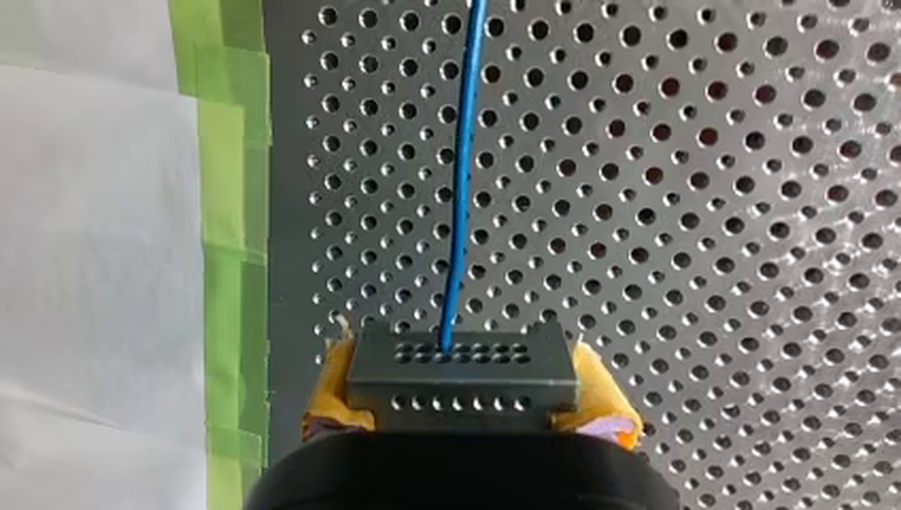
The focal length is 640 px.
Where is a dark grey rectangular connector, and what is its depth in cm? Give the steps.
Position in the image: (489, 387)
Opposite edges: (349, 377), (574, 377)
Size in the image = 574 - 349 = 225 px
True size ≈ 4.0 cm
Depth = focal length × true size / size in the image = 640 × 4.0 / 225 = 11.4 cm
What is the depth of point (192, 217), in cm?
36.4
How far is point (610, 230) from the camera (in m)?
0.316
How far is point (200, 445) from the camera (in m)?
0.430
